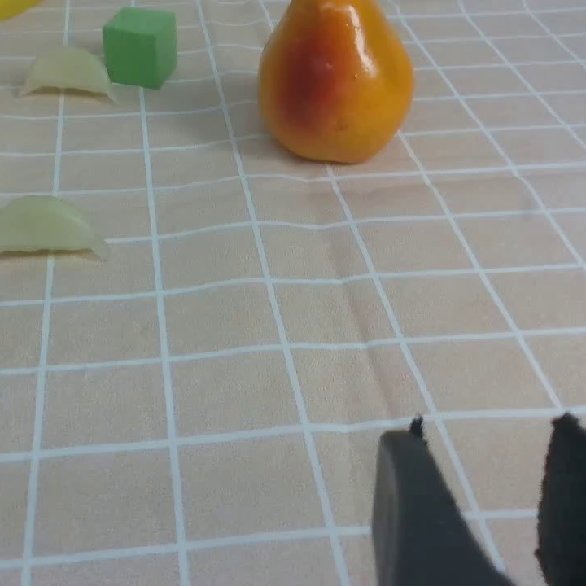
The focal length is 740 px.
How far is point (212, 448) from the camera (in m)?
0.26
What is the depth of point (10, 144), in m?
0.41
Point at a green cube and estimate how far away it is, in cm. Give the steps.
Location: (141, 50)
Endpoints: (103, 48), (177, 48)
Size in the image = 177 − 103 = 74 px
Actual size ≈ 4.5 cm
Depth = focal length × actual size ÷ size in the image = 740 × 4.5 ÷ 74 = 45.0 cm
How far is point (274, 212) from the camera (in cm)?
36.0
